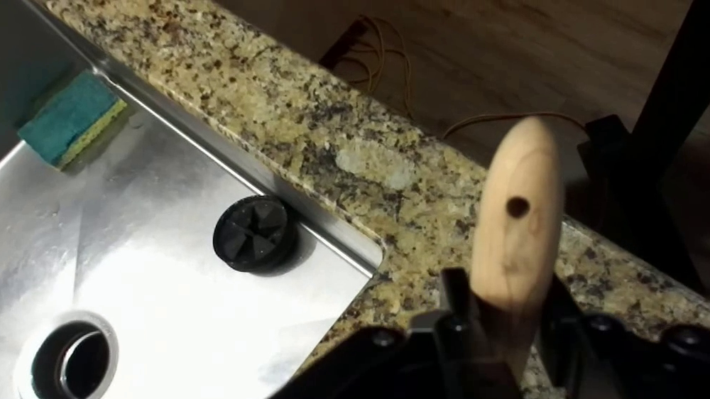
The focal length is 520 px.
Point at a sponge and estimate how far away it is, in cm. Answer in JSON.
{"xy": [82, 108], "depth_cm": 61.6}
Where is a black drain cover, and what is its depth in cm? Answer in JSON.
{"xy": [255, 231], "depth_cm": 53.2}
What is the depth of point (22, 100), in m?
0.612
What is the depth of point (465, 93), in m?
1.349
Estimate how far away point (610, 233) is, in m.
1.180
